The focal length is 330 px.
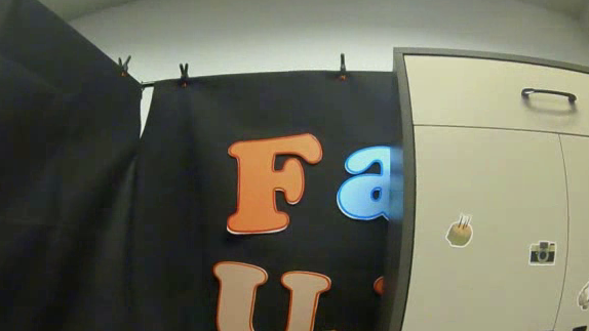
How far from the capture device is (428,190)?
0.46 metres

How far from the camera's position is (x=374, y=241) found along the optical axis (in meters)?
0.83

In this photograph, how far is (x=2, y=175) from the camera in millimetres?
541

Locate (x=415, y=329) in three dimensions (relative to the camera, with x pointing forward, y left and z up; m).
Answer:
(0.398, -0.185, -0.261)

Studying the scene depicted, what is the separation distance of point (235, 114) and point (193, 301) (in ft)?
2.26

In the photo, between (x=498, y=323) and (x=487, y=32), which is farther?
(x=487, y=32)

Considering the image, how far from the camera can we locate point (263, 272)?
2.764 ft

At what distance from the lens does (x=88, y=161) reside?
0.84m

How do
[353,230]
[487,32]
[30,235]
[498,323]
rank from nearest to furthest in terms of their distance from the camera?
[498,323] → [30,235] → [353,230] → [487,32]

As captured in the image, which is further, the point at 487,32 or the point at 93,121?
the point at 487,32

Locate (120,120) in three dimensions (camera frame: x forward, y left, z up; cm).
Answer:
(100.5, 59.0, 18.7)

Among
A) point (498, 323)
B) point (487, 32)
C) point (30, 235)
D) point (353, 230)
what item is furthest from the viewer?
point (487, 32)

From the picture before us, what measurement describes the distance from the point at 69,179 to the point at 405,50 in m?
0.90

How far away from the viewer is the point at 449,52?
546mm

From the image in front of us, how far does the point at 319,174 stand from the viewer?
36.66 inches

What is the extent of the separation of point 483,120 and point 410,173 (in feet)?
0.59

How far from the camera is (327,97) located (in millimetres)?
1040

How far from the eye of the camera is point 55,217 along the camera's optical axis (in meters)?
0.68

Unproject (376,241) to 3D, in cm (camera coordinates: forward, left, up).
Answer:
(83.4, -22.2, -22.4)

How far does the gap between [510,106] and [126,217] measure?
3.451ft

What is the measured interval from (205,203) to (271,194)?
0.20 metres

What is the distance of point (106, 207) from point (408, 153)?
2.806ft

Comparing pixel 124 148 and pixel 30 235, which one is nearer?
pixel 30 235
